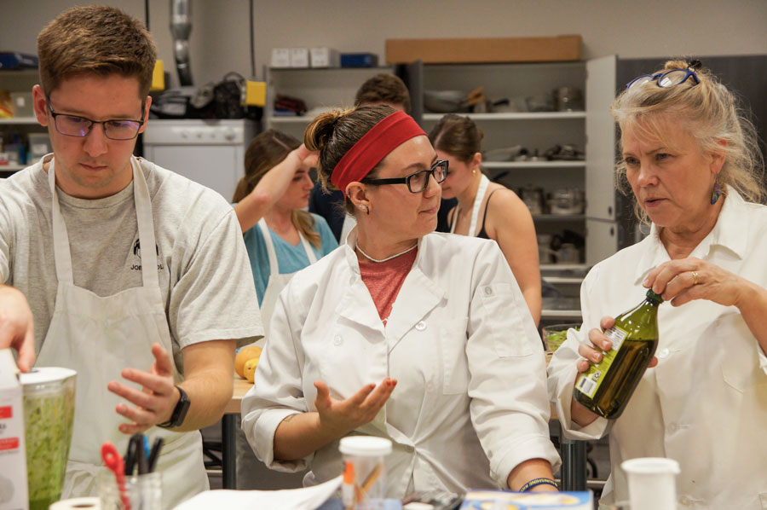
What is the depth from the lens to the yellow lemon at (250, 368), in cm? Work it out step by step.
Opposite edges: (255, 357), (249, 382)
Physical size parallel to the image plane ≈ 8.4 cm
Apparent size = √((255 − 249)² + (382 − 357)²) = 26 px
Focal length ≈ 810 px
Distance = focal length × physical size ÷ apparent size = 810 × 8.4 ÷ 26 = 261.7 cm
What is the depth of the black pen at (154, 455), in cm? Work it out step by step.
Opposite edges: (160, 436), (148, 472)
Physical size parallel to the image plane ≈ 5.4 cm
Apparent size = √((160 − 148)² + (472 − 436)²) = 38 px
Distance = focal length × physical size ÷ apparent size = 810 × 5.4 ÷ 38 = 115.1 cm
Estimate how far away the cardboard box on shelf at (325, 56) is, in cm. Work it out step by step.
Opposite edges: (308, 57), (339, 57)
Physical size parallel to the image plane ≈ 26.1 cm
Apparent size = 339 − 308 = 31 px
Distance = focal length × physical size ÷ apparent size = 810 × 26.1 ÷ 31 = 682.0 cm
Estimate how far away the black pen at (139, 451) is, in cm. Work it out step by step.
Opposite edges: (138, 433), (145, 474)
Physical size parallel to the image plane ≈ 5.9 cm
Apparent size = √((145 − 138)² + (474 − 433)²) = 42 px
Distance = focal length × physical size ÷ apparent size = 810 × 5.9 ÷ 42 = 113.8 cm
